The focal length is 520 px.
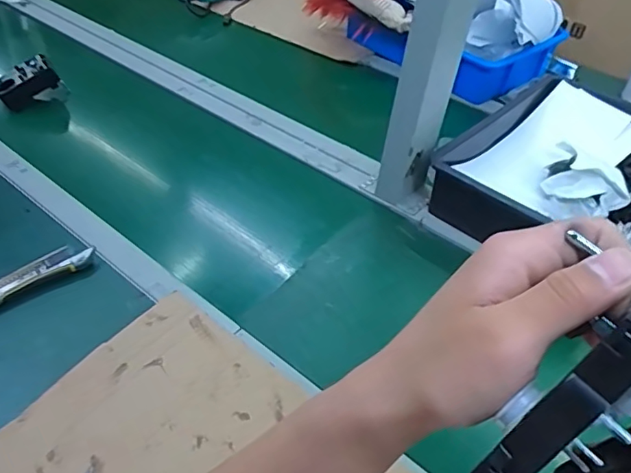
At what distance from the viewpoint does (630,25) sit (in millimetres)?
1072

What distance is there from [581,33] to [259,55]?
700mm

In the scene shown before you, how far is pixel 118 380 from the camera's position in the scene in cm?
51.8

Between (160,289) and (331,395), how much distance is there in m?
0.40

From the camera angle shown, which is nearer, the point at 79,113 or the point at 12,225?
the point at 12,225

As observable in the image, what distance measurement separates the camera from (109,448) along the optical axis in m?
0.47

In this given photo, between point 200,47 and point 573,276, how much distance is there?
1.18 metres

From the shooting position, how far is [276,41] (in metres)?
1.19

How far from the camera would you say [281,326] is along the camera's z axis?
2.027 ft

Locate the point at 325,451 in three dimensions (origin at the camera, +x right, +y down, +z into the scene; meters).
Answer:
(0.005, 0.110, 0.268)

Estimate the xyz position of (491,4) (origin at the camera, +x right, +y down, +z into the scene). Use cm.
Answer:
(30.5, -40.3, 90.9)

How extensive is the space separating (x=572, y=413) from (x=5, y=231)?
0.68m

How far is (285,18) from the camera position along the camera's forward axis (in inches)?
61.01

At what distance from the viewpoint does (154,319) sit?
57.3 cm

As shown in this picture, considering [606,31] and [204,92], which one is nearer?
[204,92]

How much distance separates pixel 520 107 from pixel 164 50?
81.1cm

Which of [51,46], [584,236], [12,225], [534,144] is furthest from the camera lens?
[51,46]

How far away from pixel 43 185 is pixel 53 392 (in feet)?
1.15

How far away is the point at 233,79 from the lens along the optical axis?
3.843ft

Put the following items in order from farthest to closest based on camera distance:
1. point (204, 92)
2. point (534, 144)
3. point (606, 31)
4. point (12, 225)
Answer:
point (606, 31)
point (204, 92)
point (534, 144)
point (12, 225)

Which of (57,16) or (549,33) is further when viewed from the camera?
(57,16)

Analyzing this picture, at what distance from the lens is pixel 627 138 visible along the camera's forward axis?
2.746 ft

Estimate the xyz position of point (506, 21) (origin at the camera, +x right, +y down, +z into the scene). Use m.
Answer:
(0.338, -0.381, 0.928)
